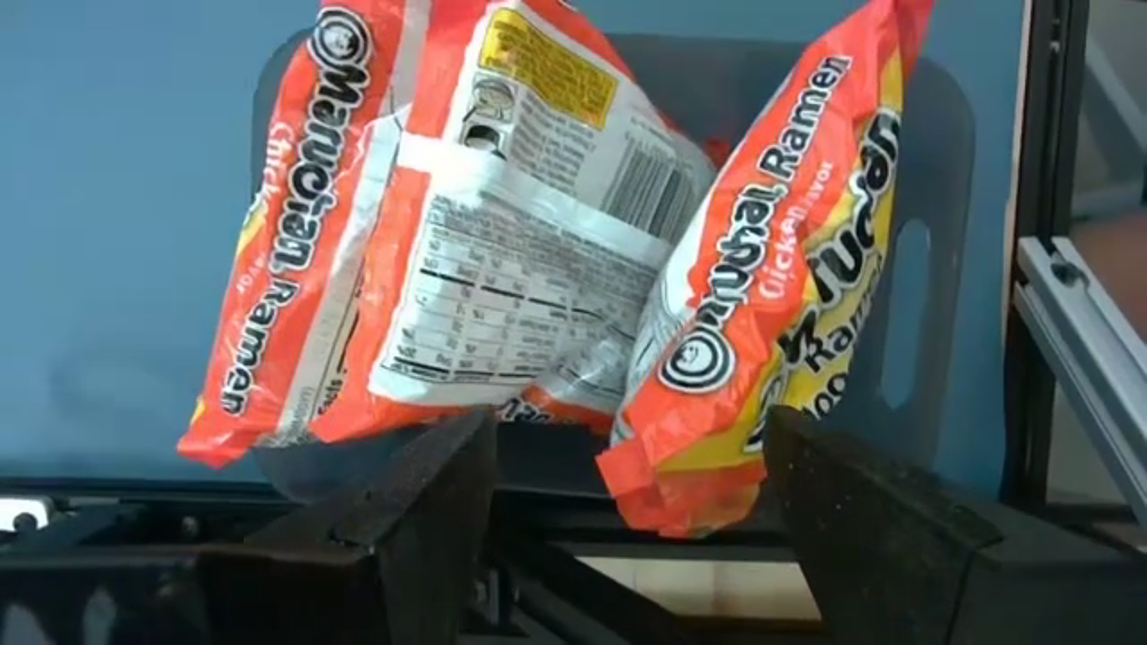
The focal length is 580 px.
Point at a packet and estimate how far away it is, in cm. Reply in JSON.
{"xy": [755, 314], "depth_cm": 11.6}
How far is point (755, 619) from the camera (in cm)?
23.7
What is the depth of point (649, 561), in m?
0.234
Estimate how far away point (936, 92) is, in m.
0.215
